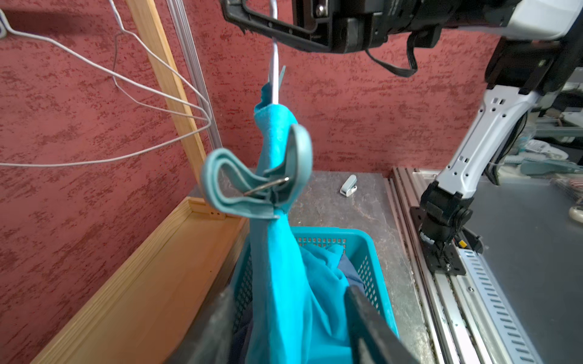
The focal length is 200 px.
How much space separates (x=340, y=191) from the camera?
2.255ft

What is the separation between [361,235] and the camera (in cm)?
42.2

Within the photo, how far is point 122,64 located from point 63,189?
30.4cm

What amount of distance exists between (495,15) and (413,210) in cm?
49.5

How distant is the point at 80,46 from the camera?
0.421 meters

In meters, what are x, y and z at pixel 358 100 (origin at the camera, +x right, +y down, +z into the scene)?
(0.232, -0.252, 0.688)

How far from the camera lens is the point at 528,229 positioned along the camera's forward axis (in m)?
0.523

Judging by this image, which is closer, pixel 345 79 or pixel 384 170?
pixel 345 79

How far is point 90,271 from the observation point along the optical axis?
0.465 meters

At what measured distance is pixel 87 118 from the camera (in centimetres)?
44.0

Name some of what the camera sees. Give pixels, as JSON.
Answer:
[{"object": "white hanger", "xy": [275, 63]}]

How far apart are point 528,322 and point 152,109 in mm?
966

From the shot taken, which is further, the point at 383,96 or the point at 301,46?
the point at 383,96

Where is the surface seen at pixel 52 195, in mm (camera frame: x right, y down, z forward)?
(-457, 27, 394)

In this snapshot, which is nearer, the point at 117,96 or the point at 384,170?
the point at 117,96

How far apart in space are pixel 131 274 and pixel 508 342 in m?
0.762

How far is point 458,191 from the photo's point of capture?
40.7 centimetres

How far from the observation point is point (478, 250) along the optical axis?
0.493m
